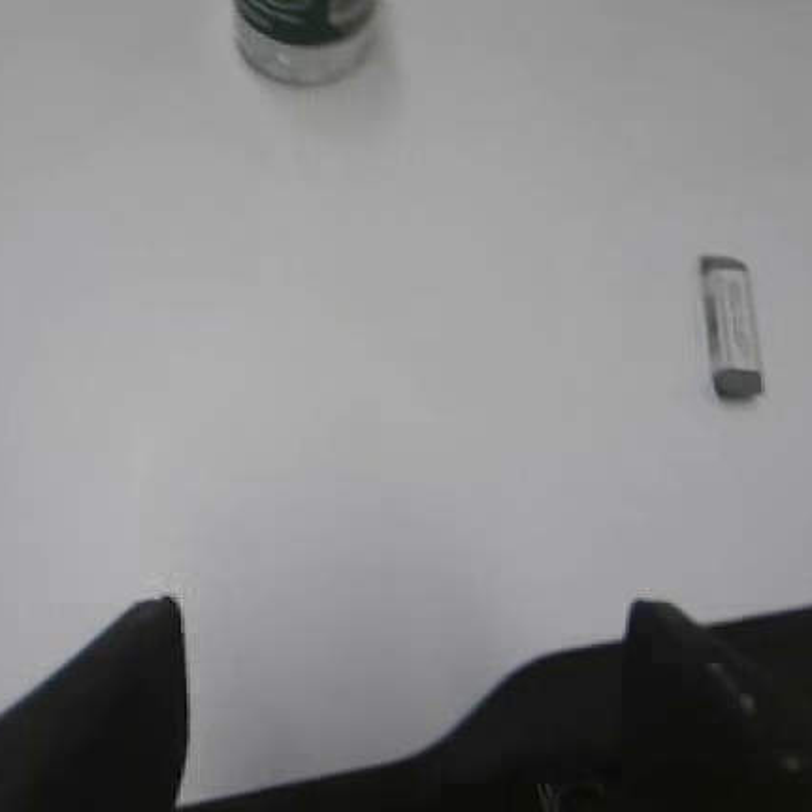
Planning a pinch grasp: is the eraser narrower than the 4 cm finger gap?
yep
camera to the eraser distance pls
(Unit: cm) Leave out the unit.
36.2
